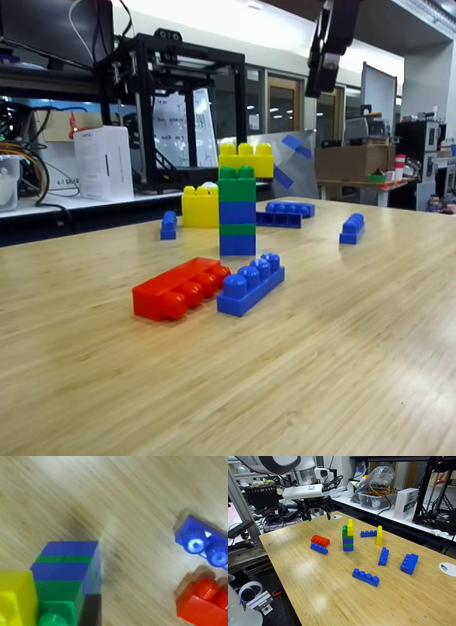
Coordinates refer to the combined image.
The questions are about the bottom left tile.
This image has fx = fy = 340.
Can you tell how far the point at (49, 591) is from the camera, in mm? approximately 318 millimetres
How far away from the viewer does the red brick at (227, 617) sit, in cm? approximately 40.6 centimetres
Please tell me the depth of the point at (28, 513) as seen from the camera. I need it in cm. approximately 41.7 centimetres
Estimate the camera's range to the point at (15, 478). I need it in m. approximately 0.400 metres
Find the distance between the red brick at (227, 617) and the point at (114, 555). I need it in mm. approximately 160 millimetres
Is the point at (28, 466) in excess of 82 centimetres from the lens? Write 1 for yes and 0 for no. 0
